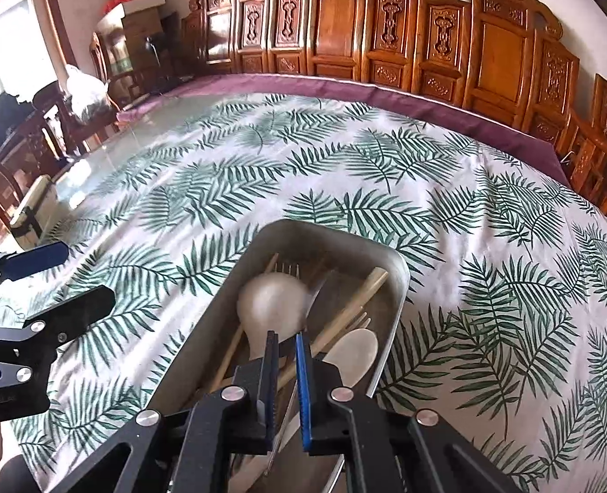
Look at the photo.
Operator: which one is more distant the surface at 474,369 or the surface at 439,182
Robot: The surface at 439,182.
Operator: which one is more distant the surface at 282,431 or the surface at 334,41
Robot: The surface at 334,41.
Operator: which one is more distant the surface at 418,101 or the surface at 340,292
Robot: The surface at 418,101.
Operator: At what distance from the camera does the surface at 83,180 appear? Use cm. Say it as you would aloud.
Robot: Forty-five centimetres.
